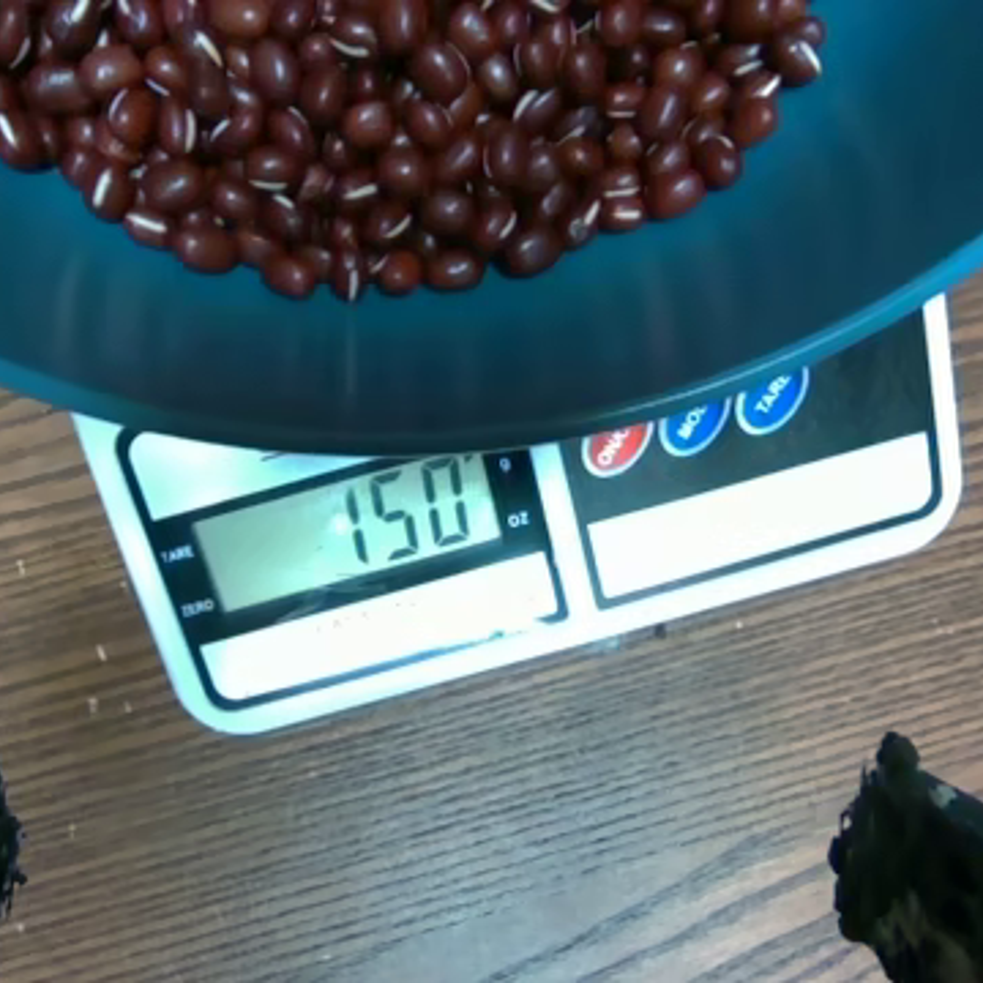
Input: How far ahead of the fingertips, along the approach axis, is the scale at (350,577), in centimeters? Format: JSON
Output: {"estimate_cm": 6.7}
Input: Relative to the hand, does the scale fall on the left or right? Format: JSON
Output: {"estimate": "left"}
